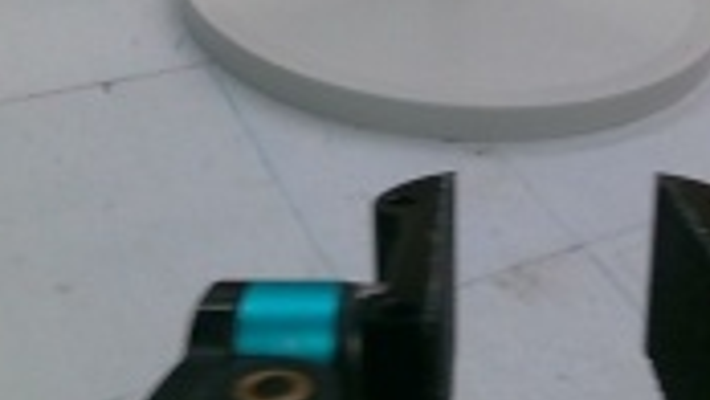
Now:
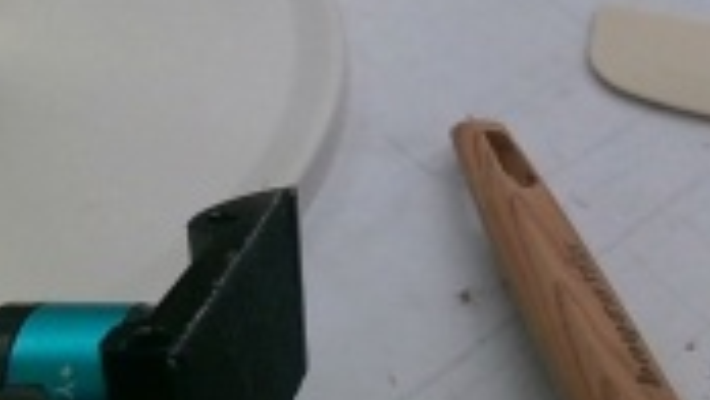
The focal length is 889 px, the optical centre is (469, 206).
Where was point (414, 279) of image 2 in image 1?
out of view
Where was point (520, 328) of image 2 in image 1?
out of view
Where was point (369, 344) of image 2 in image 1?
out of view
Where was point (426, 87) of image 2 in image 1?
out of view
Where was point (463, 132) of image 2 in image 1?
out of view
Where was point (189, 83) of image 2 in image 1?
out of view
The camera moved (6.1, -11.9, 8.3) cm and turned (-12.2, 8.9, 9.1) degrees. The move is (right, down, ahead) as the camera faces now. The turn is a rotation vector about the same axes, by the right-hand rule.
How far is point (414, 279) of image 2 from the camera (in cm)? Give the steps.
Same point in image 1: out of view, so can't triangulate
Estimated depth ≈ 20.8 cm
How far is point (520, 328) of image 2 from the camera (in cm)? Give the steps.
Same point in image 1: out of view, so can't triangulate
Estimated depth ≈ 20.1 cm
